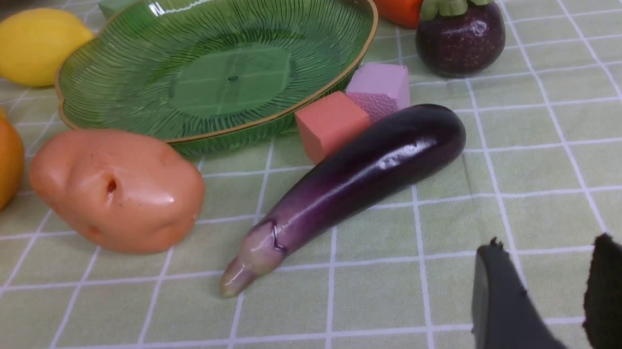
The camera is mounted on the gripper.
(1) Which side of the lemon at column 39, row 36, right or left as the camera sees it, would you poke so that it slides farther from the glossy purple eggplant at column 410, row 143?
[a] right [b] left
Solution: a
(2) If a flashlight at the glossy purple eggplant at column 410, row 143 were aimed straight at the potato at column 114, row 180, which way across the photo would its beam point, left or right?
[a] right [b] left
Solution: b
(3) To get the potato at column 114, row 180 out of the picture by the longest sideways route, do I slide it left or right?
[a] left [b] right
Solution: b
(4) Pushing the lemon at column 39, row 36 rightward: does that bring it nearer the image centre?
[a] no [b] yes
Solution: b
